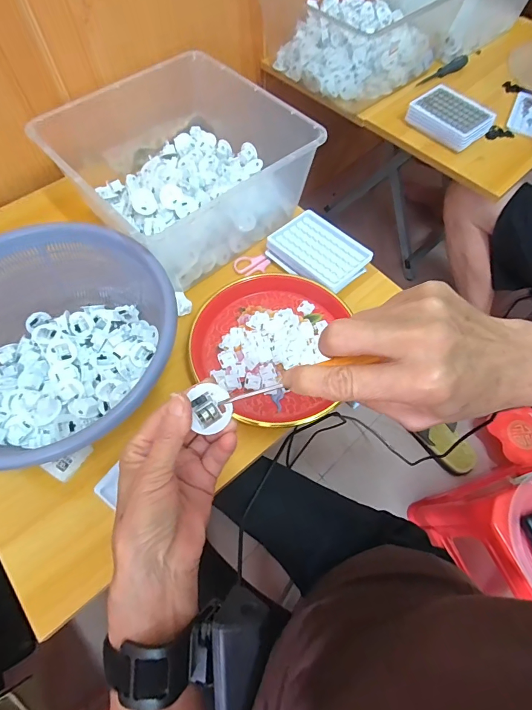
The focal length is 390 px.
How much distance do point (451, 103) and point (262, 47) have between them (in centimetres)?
41.7

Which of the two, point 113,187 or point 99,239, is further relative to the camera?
point 113,187

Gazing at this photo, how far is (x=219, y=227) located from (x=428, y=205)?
110.9 centimetres

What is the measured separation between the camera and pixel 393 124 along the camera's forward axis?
75.1 cm

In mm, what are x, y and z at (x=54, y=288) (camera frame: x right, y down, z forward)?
(-288, -91, 526)

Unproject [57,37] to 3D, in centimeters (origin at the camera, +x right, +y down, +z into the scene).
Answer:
(-31.4, -47.8, 58.0)

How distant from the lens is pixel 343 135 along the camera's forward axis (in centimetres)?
122.5

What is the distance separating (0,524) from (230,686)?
13.28 inches

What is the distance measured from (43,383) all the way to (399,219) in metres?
0.979

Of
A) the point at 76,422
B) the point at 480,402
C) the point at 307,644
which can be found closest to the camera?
the point at 480,402

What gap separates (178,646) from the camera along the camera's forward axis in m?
0.234

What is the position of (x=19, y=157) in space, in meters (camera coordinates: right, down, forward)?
(-0.413, -0.331, 0.647)

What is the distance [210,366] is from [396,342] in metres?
0.352

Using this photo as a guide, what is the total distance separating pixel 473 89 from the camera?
32.77 inches

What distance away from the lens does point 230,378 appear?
1.628 ft

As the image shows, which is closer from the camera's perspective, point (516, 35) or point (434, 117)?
point (434, 117)

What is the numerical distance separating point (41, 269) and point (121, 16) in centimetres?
45.0

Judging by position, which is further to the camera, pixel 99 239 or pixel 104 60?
pixel 104 60

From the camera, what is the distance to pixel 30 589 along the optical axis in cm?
40.2

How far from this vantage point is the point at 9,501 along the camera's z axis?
17.68 inches

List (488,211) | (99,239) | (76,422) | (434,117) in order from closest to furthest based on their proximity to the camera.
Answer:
(76,422)
(99,239)
(434,117)
(488,211)

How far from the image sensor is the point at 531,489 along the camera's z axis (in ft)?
2.138

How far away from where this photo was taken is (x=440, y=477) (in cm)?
93.2
